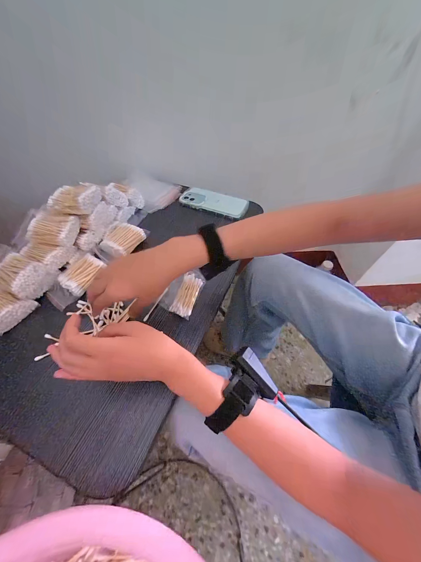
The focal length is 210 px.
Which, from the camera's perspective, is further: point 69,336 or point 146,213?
point 146,213

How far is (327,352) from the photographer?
392 mm

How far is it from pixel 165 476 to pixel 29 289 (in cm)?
62.5

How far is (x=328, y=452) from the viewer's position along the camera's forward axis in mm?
236

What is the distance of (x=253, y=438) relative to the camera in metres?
0.244

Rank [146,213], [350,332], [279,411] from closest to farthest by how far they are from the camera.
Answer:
[279,411], [350,332], [146,213]

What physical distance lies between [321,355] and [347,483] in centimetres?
21.1

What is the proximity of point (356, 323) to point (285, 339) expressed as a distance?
18.40 inches

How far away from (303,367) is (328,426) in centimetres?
53.7

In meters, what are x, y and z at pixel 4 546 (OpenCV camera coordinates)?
(-0.172, 0.222, 0.176)

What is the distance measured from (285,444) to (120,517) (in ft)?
0.580

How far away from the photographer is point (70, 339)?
22.3cm

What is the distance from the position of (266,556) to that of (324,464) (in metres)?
0.584

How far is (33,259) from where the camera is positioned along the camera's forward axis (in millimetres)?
366

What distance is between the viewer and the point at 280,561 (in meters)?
0.521

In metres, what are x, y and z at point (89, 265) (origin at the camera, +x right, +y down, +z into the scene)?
(-0.213, -0.028, 0.371)

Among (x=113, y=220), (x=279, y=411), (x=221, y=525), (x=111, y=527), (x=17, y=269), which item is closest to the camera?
(x=111, y=527)

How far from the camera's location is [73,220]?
368mm

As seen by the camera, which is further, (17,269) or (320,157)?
(320,157)

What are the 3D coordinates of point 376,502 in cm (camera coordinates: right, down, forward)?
(15.5, 20.7, 19.3)

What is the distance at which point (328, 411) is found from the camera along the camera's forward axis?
31.9 cm

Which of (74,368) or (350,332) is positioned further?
(350,332)

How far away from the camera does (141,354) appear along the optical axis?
229 mm
